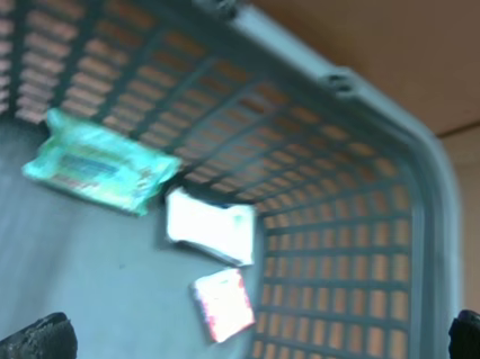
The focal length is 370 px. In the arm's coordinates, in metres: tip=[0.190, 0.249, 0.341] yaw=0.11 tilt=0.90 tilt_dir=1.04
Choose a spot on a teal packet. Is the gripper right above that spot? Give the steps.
Teal packet: at (89, 162)
Where the gripper would land: (58, 296)
Gap right in the picture ≈ 0.005 m
Gap up in the picture ≈ 0.124 m
Picture right, in the arm's axes = (cos(yaw), sin(yaw)) = (cos(0.11), sin(0.11)) = (0.994, 0.110)
Picture up, in the arm's axes = (-sin(yaw), cos(yaw)) = (-0.110, 0.994)
Move = gap right × picture right + gap up × picture up = 0.005 × (0.994, 0.110) + 0.124 × (-0.110, 0.994) = (-0.009, 0.124) m
Goal = tip + move = (0.190, 0.249) + (-0.009, 0.124) = (0.181, 0.373) m
Distance to move = √((-0.009)² + 0.124²) = 0.124 m
Lined up (within 0.02 m)? 0.124 ≥ 0.02, so no
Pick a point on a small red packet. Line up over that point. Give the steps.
Small red packet: at (220, 290)
Where the gripper would land: (58, 296)
Gap right in the picture ≈ 0.166 m
Gap up in the picture ≈ 0.007 m
Picture right, in the arm's axes = (cos(yaw), sin(yaw)) = (cos(0.11), sin(0.11)) = (0.994, 0.110)
Picture up, in the arm's axes = (-sin(yaw), cos(yaw)) = (-0.110, 0.994)
Move = gap right × picture right + gap up × picture up = 0.166 × (0.994, 0.110) + 0.007 × (-0.110, 0.994) = (0.164, 0.025) m
Goal = tip + move = (0.190, 0.249) + (0.164, 0.025) = (0.354, 0.274) m
Distance to move = √(0.164² + 0.025²) = 0.166 m
Lined up before moving (within 0.02 m)? 0.166 ≥ 0.02, so no
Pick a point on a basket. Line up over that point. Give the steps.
Basket: at (179, 71)
Where the gripper would land: (58, 296)
Gap right in the picture ≈ 0.032 m
Gap up in the picture ≈ 0.161 m
Picture right, in the arm's axes = (cos(yaw), sin(yaw)) = (cos(0.11), sin(0.11)) = (0.994, 0.110)
Picture up, in the arm's axes = (-sin(yaw), cos(yaw)) = (-0.110, 0.994)
Move = gap right × picture right + gap up × picture up = 0.032 × (0.994, 0.110) + 0.161 × (-0.110, 0.994) = (0.014, 0.164) m
Goal = tip + move = (0.190, 0.249) + (0.014, 0.164) = (0.204, 0.413) m
Distance to move = √(0.014² + 0.164²) = 0.165 m
Lined up before moving (within 0.02 m)? 0.165 ≥ 0.02, so no
